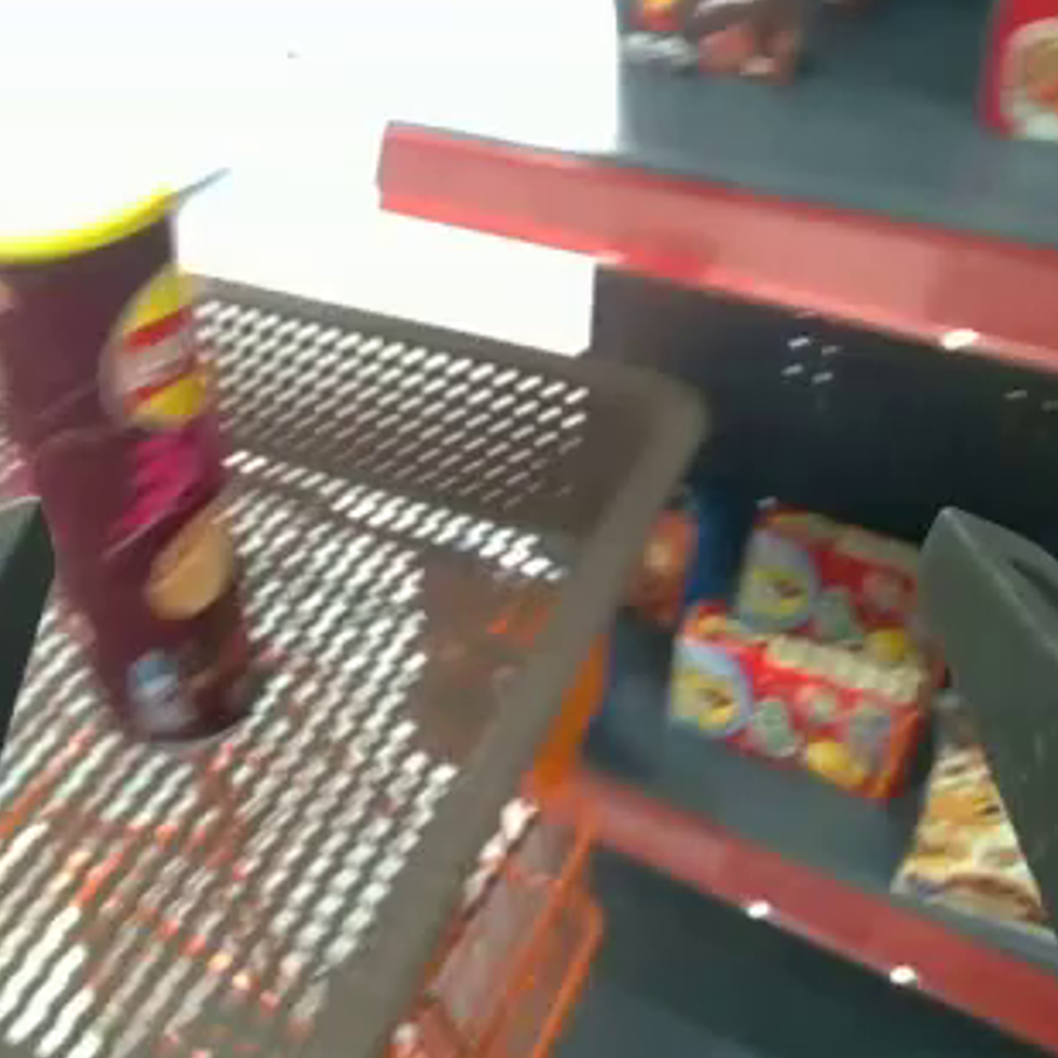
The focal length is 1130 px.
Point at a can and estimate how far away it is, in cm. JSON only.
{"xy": [73, 296], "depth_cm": 28.8}
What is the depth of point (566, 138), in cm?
50.9
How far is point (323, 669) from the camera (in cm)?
44.9
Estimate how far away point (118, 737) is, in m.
0.420
